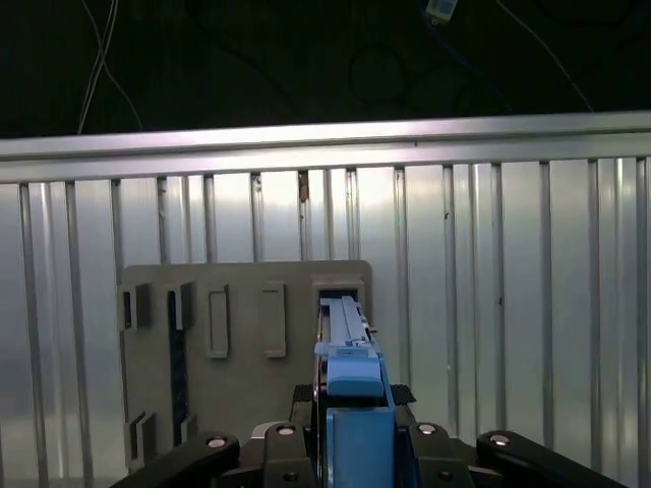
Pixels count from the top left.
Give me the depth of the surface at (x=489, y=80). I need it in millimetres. 1132 mm
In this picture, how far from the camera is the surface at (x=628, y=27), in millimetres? 1118 mm
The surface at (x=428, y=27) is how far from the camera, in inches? 44.5 in
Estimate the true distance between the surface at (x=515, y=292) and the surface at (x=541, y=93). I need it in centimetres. 103.2 cm
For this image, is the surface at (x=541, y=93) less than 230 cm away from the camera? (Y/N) Y
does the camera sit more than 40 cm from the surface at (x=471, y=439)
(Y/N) N
